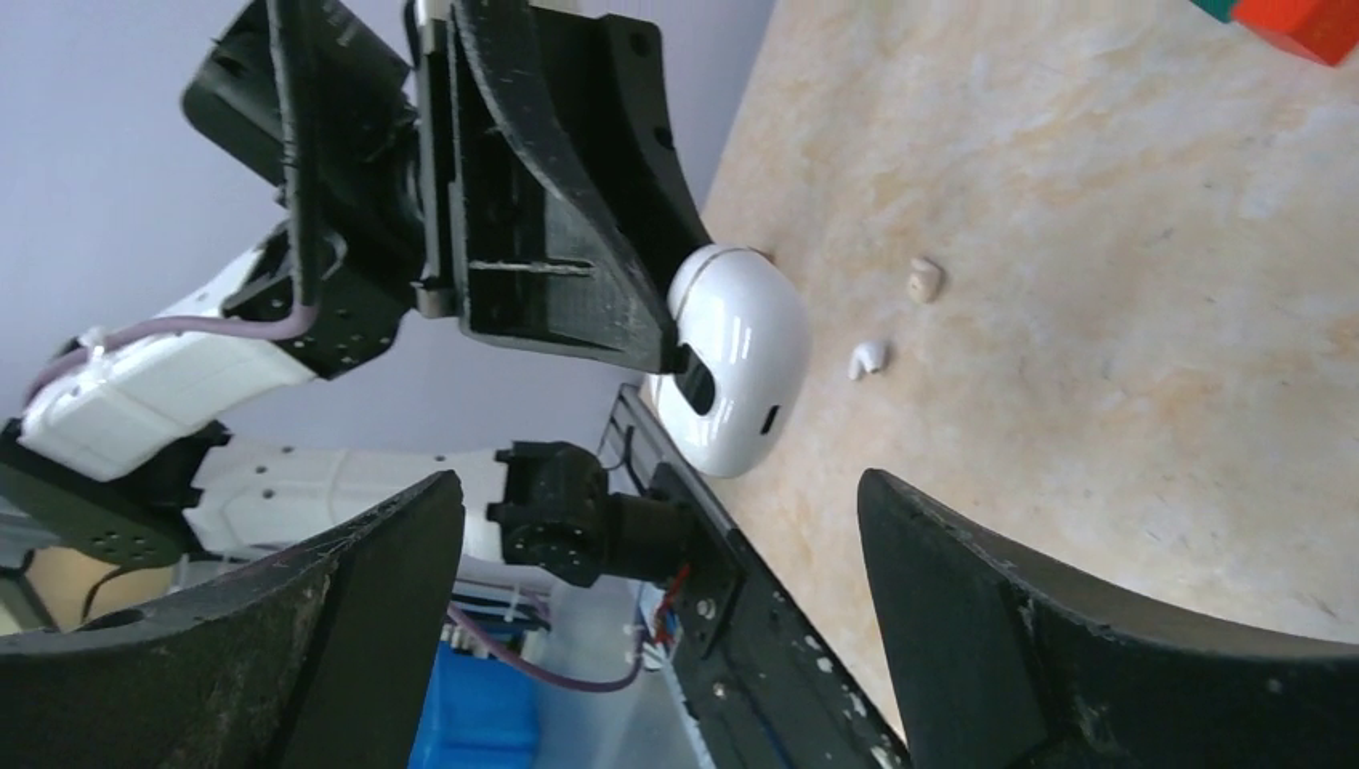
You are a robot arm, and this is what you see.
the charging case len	5.3 centimeters.
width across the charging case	2.7 centimeters.
